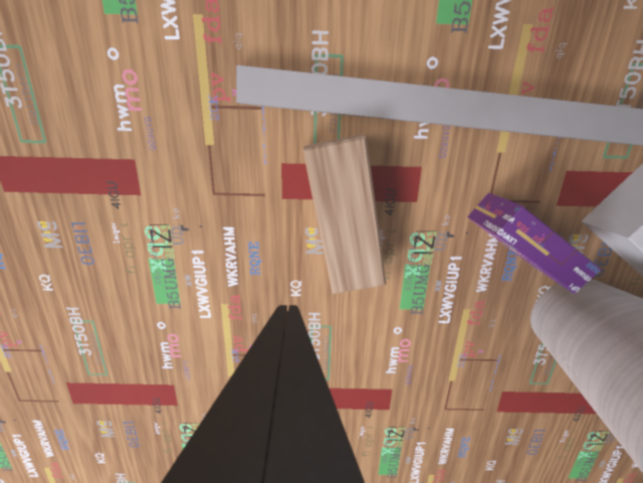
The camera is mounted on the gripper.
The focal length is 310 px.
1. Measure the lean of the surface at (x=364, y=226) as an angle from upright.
about 90°
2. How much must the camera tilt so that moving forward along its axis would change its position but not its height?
about 70°
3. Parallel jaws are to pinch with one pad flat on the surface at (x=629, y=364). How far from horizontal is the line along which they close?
about 7°
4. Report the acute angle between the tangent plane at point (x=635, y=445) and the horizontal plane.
about 83°
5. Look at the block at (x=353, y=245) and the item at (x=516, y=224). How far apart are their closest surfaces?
about 56 mm
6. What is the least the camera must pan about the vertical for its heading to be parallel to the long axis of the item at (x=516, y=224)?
about 56°
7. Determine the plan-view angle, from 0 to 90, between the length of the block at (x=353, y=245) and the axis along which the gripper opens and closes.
about 79°
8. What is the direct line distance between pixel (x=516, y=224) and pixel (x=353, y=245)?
about 81 mm
